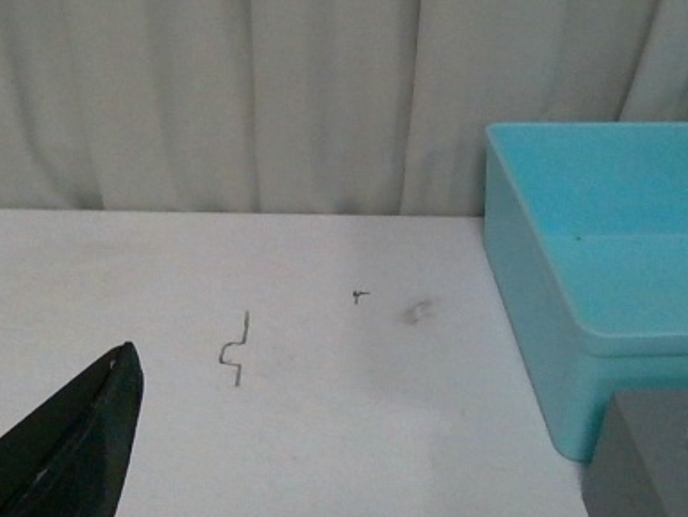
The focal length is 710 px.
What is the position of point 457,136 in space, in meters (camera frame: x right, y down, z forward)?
(0.090, -0.097, 0.559)

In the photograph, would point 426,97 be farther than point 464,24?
Yes

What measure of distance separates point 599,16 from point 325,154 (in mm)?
235

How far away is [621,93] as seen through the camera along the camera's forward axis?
1.800ft

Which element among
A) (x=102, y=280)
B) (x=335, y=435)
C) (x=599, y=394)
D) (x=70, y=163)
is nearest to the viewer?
(x=599, y=394)

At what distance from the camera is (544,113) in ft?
1.816

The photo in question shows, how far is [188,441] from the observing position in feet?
1.397

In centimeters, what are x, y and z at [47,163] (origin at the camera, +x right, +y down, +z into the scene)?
(-24.9, -8.0, 59.3)

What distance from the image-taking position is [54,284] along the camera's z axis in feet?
1.778

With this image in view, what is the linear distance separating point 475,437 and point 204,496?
0.518 feet

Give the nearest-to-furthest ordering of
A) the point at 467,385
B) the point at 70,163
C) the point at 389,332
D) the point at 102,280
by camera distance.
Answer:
1. the point at 467,385
2. the point at 389,332
3. the point at 102,280
4. the point at 70,163

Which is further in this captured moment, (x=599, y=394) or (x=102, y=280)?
(x=102, y=280)

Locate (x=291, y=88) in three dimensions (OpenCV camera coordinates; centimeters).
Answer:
(-4.0, -12.9, 53.3)

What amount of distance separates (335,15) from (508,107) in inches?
6.01

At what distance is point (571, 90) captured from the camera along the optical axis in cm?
54.7

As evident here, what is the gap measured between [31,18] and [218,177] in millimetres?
185

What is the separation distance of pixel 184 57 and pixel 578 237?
346 millimetres

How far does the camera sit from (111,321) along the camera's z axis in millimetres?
510

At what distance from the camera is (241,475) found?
40.8 centimetres

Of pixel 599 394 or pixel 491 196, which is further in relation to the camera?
pixel 491 196

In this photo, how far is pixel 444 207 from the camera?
0.611m

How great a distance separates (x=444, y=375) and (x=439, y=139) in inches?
7.64

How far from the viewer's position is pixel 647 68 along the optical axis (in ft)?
1.714
